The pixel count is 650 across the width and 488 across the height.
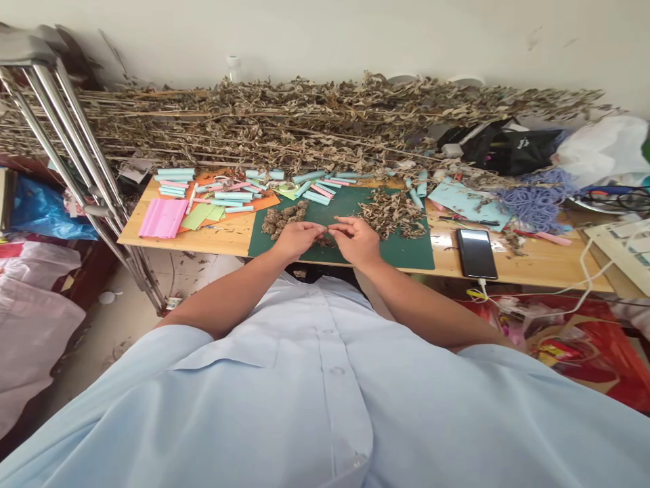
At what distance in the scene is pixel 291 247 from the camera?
1.373 feet

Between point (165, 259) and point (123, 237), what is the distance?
2.508 feet

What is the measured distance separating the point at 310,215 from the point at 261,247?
0.562 ft

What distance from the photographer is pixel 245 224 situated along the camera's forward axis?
0.528m

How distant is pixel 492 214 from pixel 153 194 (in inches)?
35.64

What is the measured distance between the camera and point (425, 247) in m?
0.591

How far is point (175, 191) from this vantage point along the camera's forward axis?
521mm

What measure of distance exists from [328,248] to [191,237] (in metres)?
0.346

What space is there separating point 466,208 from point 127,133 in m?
0.921

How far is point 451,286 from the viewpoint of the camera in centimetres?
144.4

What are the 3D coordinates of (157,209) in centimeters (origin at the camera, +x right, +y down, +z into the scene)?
(-43.1, -12.1, 48.5)

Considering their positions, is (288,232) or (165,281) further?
(165,281)

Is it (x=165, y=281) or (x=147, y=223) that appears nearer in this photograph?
(x=147, y=223)

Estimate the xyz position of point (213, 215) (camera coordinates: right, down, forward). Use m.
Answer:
(-0.292, -0.101, 0.520)

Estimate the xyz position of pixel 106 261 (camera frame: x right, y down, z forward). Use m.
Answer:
(-1.149, 0.121, 0.930)

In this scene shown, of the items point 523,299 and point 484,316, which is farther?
point 523,299

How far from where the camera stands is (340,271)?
693 mm

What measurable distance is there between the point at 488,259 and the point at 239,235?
1.991 ft

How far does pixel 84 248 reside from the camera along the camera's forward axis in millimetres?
791

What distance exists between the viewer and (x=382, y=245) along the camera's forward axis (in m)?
0.579

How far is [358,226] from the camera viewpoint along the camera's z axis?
457mm

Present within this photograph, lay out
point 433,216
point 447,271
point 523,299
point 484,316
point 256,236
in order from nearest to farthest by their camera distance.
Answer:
point 256,236, point 447,271, point 433,216, point 484,316, point 523,299

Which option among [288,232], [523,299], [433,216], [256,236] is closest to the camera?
[288,232]
